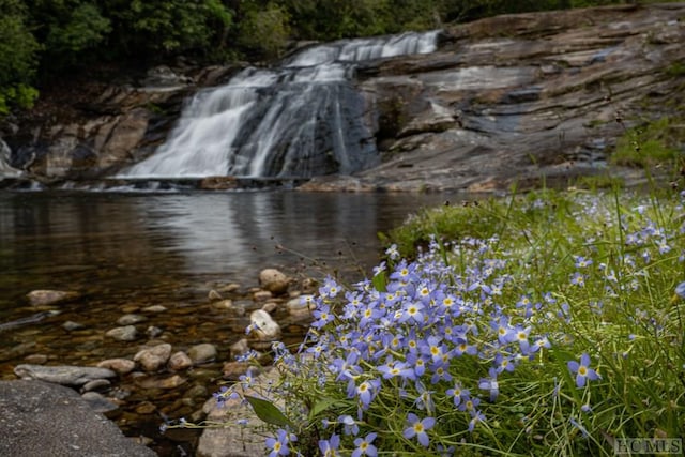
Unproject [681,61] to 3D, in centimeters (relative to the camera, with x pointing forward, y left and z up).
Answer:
(1781, -1071, 528)

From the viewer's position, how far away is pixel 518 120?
18.8 metres

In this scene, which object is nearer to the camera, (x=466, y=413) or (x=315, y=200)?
(x=466, y=413)

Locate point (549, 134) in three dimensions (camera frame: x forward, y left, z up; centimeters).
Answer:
(1756, -646, 294)

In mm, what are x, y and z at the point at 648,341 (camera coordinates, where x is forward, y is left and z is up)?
(1464, -794, -295)

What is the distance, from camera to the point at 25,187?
60.6 feet

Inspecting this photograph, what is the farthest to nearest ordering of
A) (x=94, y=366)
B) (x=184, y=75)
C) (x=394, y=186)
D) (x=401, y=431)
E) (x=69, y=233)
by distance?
1. (x=184, y=75)
2. (x=394, y=186)
3. (x=69, y=233)
4. (x=94, y=366)
5. (x=401, y=431)

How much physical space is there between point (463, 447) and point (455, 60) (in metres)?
22.3

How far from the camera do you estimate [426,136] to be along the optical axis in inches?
750

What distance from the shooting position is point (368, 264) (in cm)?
589

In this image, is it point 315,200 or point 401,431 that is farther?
point 315,200

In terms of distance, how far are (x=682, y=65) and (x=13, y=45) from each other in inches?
929

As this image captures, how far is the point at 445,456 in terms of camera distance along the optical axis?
1.34 metres

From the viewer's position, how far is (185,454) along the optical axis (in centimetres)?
244

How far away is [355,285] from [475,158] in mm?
16041

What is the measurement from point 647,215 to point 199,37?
25303mm

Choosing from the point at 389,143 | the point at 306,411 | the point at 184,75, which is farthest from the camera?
the point at 184,75

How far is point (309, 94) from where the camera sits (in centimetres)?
2070

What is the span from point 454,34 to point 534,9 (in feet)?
40.5

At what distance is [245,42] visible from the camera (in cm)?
2914

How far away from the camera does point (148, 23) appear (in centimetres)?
2470

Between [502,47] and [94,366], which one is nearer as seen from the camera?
[94,366]

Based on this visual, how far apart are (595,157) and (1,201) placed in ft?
52.4
